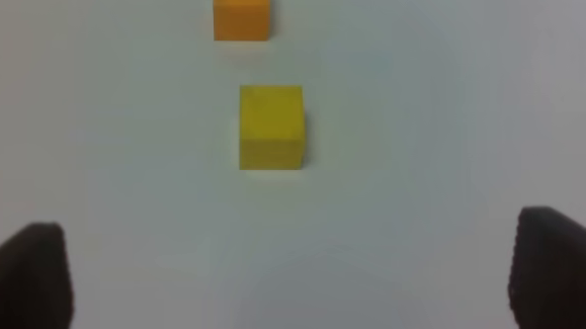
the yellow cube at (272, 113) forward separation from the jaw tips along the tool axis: 9.9 in
